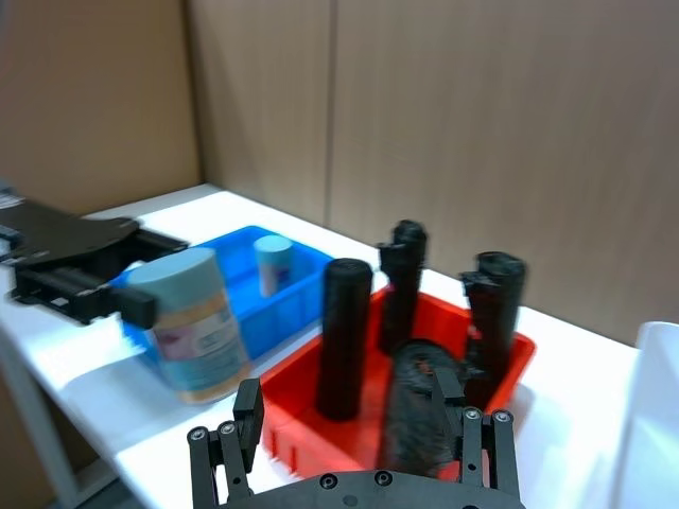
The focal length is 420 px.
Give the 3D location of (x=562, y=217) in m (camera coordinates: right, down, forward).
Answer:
(0.294, -0.048, 0.541)

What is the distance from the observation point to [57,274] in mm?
214

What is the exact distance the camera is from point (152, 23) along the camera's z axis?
80.1cm

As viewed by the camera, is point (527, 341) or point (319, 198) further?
point (319, 198)

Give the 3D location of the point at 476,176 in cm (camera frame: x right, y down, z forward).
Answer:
(19.9, -11.2, 59.5)

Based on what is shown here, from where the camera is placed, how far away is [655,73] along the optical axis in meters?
0.43

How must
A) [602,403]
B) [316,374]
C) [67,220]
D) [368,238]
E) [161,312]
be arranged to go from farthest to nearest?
[368,238]
[602,403]
[316,374]
[67,220]
[161,312]

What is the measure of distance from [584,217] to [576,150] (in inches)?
3.40

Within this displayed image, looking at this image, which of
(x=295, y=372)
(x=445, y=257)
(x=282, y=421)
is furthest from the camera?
(x=445, y=257)

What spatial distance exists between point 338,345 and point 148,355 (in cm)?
24.5

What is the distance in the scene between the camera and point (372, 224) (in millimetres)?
743

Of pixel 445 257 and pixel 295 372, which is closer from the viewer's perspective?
pixel 295 372

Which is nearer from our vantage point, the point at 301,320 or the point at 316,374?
the point at 316,374

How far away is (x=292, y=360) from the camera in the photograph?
0.38 meters

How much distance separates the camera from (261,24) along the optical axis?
733mm

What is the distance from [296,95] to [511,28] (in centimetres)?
37.7

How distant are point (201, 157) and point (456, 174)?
63.6cm

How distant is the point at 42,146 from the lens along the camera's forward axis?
72.9 cm

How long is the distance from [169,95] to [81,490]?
899 mm

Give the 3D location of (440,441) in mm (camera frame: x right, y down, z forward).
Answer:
(60, 107, 239)

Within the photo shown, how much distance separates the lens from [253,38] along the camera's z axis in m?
0.76

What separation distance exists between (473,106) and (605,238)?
9.40 inches

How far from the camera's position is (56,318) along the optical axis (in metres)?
0.53
